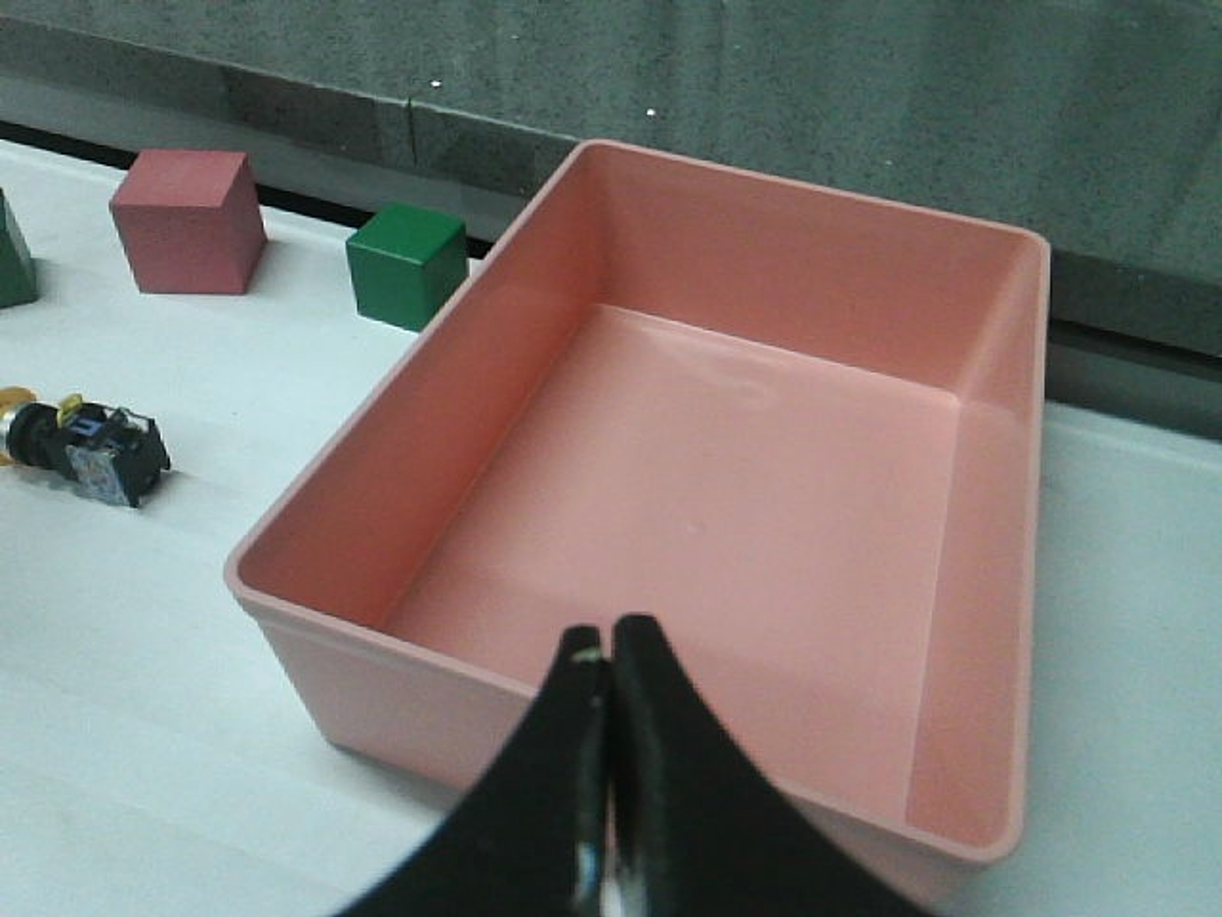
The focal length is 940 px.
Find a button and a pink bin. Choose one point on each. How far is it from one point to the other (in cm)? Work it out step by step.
Button: at (86, 442), depth: about 41.7 cm
Pink bin: at (365, 671), depth: about 29.5 cm
Offset in the image plane: about 16.9 cm
Depth offset = 41.7 - 29.5 = 12.2 cm
Distance = sqrt(offset in the image plane^2 + depth offset^2) = sqrt(16.9^2 + 12.2^2) = 20.8 cm
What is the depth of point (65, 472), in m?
0.429
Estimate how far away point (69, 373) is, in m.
0.499
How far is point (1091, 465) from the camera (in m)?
0.487
